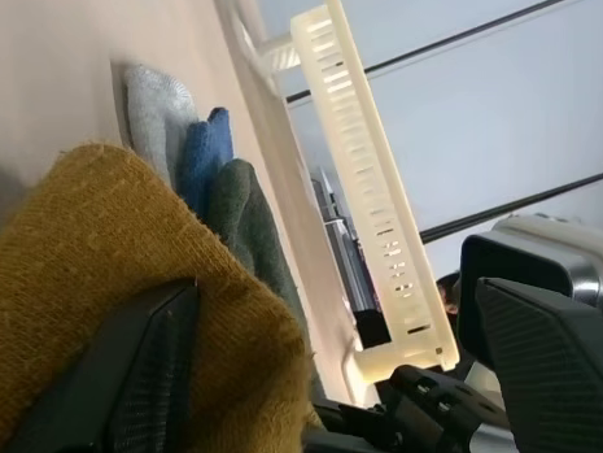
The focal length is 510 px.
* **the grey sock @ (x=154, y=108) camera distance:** 198 mm
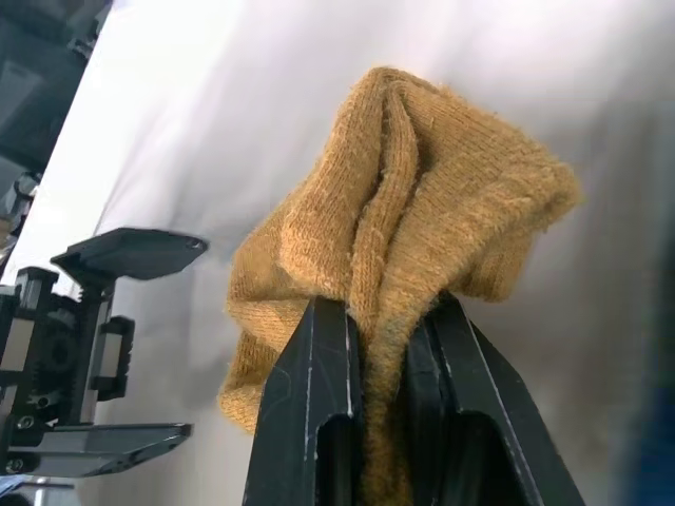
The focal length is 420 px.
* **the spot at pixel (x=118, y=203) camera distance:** 350 mm
